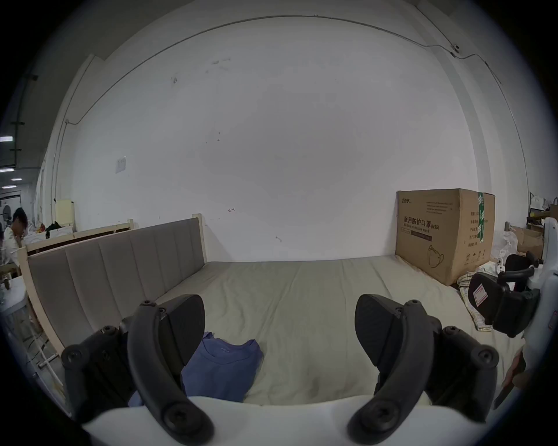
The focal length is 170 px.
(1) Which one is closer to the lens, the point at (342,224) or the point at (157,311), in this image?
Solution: the point at (157,311)
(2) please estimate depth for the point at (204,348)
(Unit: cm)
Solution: 37.6 centimetres
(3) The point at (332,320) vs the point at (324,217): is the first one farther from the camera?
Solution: no
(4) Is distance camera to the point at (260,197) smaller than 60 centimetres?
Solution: no
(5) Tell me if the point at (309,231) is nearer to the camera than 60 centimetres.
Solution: no
